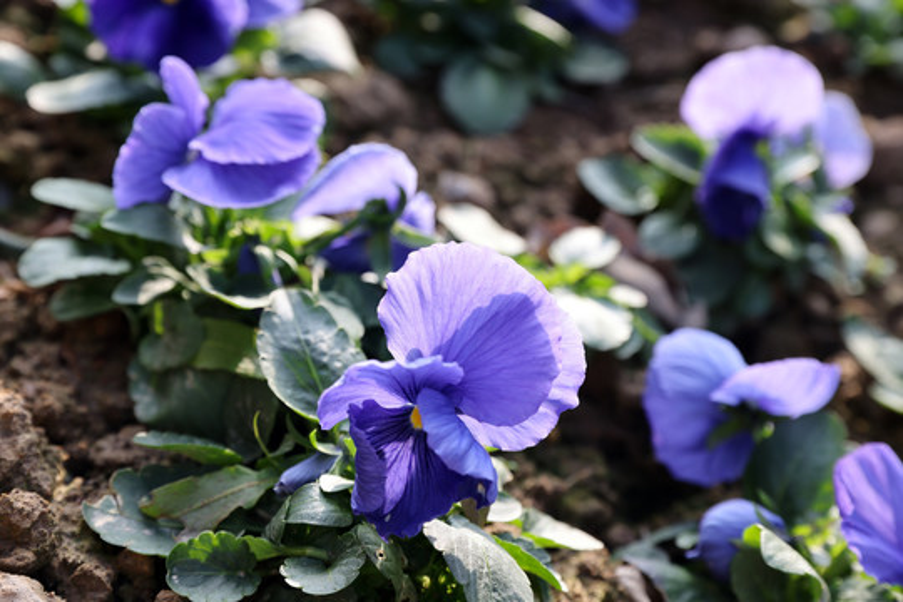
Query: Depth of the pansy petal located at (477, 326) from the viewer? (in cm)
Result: Looks like 34.2 cm.
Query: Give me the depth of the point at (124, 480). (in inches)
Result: Its depth is about 15.1 in.
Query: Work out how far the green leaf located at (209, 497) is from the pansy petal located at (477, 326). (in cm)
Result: I'd say 7.8 cm.
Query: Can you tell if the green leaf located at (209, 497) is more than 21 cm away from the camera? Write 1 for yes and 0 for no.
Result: 1
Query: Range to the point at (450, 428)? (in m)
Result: 0.337 m, roughly.
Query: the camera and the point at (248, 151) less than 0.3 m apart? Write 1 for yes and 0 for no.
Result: 0
